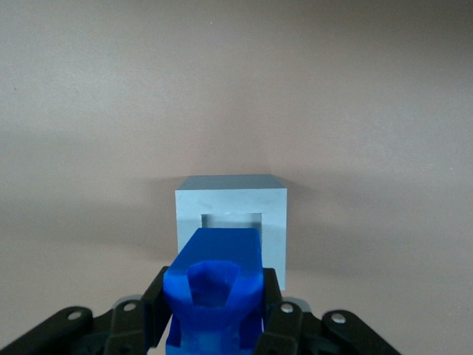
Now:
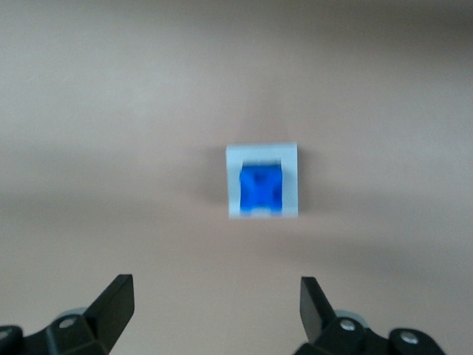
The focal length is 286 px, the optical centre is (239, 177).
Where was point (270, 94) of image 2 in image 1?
[242, 102]
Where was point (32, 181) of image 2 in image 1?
out of view
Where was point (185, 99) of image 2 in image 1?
[113, 106]
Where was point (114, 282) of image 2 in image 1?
on the gripper
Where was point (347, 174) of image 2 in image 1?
[349, 215]
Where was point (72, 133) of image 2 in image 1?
out of view
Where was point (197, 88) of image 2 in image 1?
[133, 90]
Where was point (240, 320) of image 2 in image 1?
out of view
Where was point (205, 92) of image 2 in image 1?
[145, 96]
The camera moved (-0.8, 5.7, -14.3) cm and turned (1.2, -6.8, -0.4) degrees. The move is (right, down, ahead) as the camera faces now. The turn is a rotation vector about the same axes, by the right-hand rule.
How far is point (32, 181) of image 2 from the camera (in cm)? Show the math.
In image 1: out of view, so can't triangulate
Estimated depth ~ 50.0 cm
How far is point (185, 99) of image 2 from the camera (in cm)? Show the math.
In image 1: (113, 106)
Lens distortion: small
With the camera's turn undone = (113, 106) rotated by (-1.2, 6.8, 0.4) degrees = (153, 115)
Disparity in x = 153 - 185 = -32 px
Pixels from centre = 153 - 239 = -86 px
Depth = (focal length * move right - pixels from centre * move ahead) / disparity = (286 * (-0.8) - (-86) * (-14.3)) / (-32) = (-228.8 - 1229.8) / (-32) = -1458.6 / (-32) = 45.6 cm
